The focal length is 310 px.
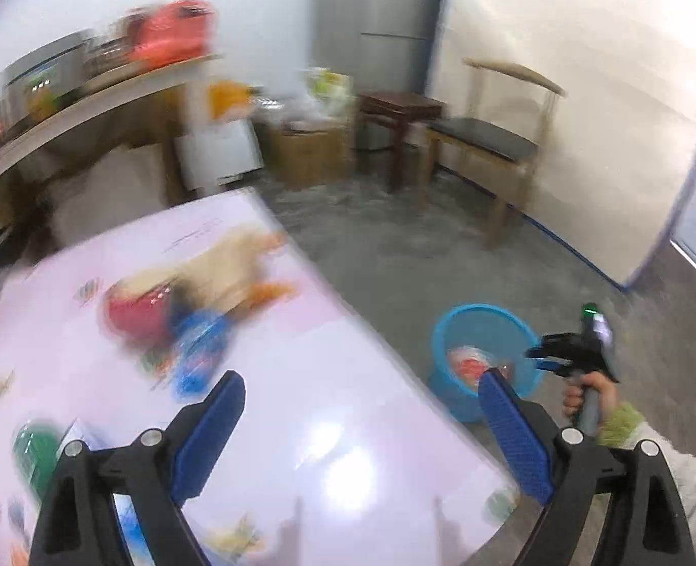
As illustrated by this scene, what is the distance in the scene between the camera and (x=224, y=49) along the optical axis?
1.398 metres

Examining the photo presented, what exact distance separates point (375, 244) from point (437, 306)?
35.4 centimetres

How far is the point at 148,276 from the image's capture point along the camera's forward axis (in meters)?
0.270

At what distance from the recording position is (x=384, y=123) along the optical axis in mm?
1256

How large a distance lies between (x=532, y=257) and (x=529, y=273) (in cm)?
12.0

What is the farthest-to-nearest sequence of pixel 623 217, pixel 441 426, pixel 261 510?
1. pixel 623 217
2. pixel 441 426
3. pixel 261 510

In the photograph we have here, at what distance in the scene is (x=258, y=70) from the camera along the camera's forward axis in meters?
1.614

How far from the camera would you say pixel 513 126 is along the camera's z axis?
1201 mm

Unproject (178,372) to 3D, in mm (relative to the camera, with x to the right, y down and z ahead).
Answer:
(-171, 88, 271)

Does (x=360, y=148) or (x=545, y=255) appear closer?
(x=545, y=255)

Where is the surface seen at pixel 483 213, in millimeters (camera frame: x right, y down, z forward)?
(634, -331, 1356)

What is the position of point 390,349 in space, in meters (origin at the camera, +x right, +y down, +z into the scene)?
(0.116, 0.183, 0.849)

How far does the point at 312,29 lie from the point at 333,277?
5.674 ft

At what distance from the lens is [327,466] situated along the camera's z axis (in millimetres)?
216

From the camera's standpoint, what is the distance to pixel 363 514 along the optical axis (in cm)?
18.7

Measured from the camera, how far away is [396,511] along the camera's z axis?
0.188 meters

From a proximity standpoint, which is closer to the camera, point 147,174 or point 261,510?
point 261,510

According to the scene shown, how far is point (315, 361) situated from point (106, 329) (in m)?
0.272

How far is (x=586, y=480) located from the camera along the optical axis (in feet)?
0.150

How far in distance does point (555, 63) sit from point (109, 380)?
1.662 m

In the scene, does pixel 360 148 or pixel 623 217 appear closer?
pixel 623 217

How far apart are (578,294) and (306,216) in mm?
1174

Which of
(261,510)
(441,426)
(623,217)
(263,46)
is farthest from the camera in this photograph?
(263,46)
